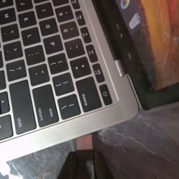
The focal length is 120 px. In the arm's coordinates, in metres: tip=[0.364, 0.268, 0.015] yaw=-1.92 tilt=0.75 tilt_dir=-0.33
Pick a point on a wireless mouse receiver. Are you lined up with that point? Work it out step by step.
Wireless mouse receiver: pixel (84, 142)
Spot straight below the gripper: (83, 158)
Offset right in the image ≈ 0.000 m
Offset up in the image ≈ 0.012 m
Image right, in the arm's axes = (cos(yaw), sin(yaw)) = (cos(-1.92), sin(-1.92)) = (-0.342, -0.940)
Image up, in the arm's axes = (-sin(yaw), cos(yaw)) = (0.940, -0.342)
Move = offset right × image right + offset up × image up = 0.000 × (-0.342, -0.940) + 0.012 × (0.940, -0.342) = (0.011, -0.004) m
Goal = tip + move = (0.364, 0.268) + (0.011, -0.004) = (0.375, 0.264) m
Length of the move = √(0.011² + (-0.004)²) = 0.012 m
Lined up (within 0.02 m)? 0.012 < 0.02, so yes
